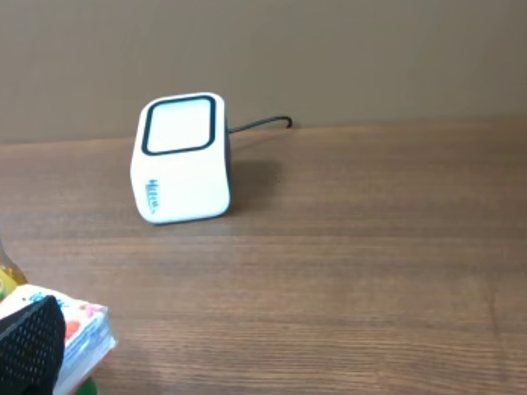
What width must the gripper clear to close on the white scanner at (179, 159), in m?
0.091 m or so.
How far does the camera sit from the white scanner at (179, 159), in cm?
I'd say 45.4 cm.
